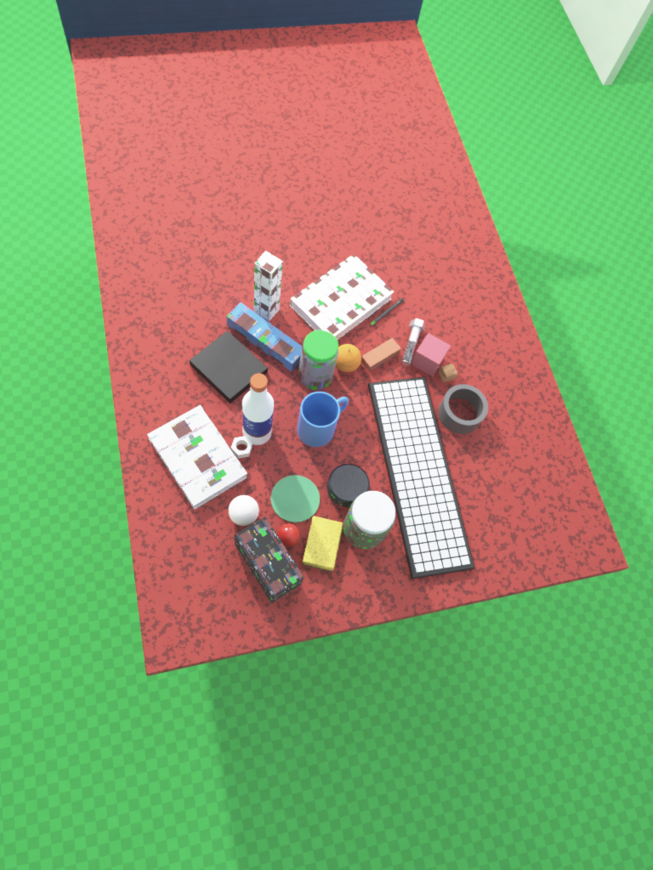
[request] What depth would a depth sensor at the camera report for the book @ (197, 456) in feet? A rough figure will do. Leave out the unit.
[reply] 5
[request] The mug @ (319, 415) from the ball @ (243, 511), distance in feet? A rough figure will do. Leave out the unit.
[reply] 1
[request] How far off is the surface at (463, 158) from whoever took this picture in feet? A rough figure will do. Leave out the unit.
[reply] 6
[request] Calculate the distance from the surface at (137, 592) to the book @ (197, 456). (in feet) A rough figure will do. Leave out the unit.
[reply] 1
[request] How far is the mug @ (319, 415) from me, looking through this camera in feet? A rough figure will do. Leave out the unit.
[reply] 5
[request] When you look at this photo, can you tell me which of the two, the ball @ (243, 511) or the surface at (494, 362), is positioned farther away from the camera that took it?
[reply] surface at (494, 362)
